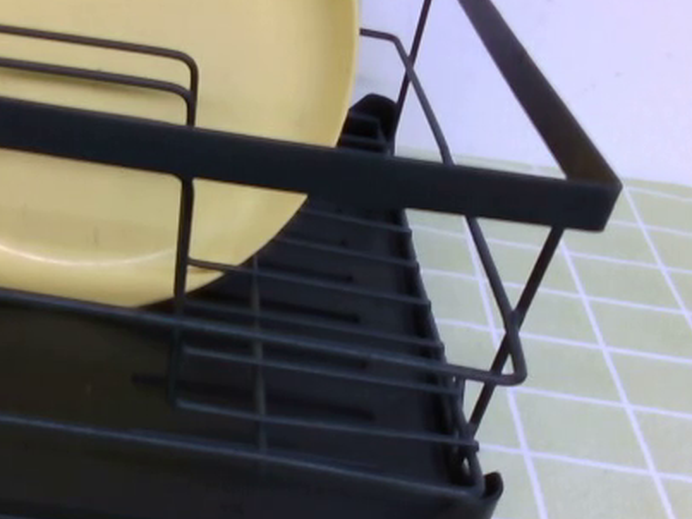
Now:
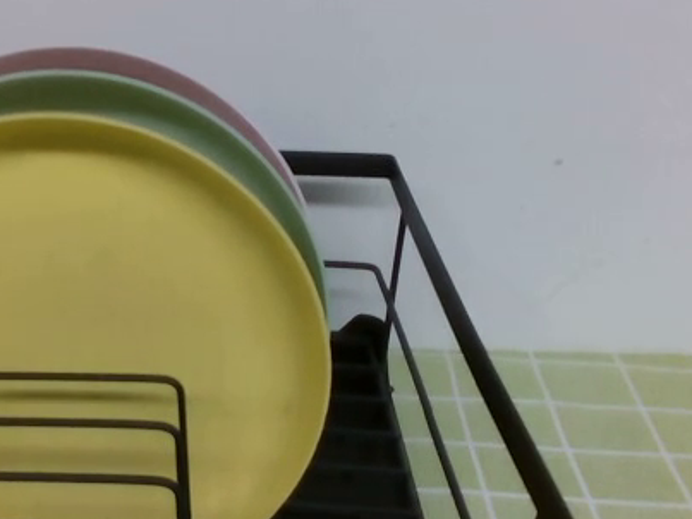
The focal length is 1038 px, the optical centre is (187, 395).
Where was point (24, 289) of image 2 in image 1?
out of view
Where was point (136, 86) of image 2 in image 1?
out of view
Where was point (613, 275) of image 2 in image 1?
[634, 83]
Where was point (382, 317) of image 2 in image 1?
[394, 92]
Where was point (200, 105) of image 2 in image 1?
out of view
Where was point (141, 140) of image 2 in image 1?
out of view
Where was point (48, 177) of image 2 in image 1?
out of view
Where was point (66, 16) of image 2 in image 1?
out of view
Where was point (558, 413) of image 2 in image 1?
hidden
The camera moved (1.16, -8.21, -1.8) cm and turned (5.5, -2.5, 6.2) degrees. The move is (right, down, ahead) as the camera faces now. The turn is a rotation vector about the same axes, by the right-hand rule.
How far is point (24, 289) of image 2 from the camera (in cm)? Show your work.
Same point in image 1: out of view, so can't triangulate
Depth by eye ≈ 38.9 cm
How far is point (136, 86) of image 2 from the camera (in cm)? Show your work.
Same point in image 1: out of view, so can't triangulate
Depth by eye ≈ 33.8 cm
